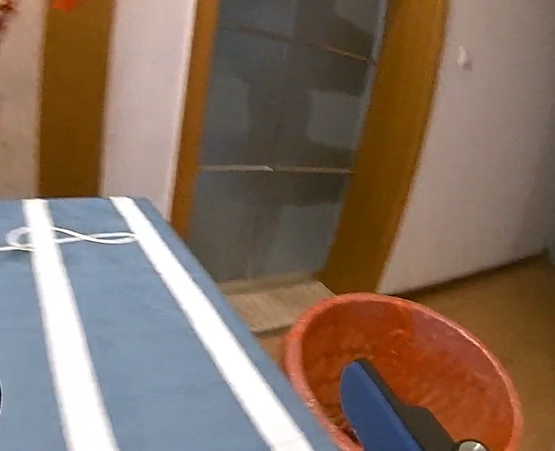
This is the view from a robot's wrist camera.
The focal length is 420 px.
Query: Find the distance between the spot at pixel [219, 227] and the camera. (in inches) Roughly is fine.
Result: 64 inches
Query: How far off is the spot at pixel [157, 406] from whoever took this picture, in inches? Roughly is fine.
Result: 11 inches
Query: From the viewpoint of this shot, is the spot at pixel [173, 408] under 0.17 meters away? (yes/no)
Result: no
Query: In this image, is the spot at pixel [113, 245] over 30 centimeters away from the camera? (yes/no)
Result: yes
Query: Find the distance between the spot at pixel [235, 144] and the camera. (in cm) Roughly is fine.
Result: 151 centimeters
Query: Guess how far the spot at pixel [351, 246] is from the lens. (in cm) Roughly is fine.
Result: 190 centimeters
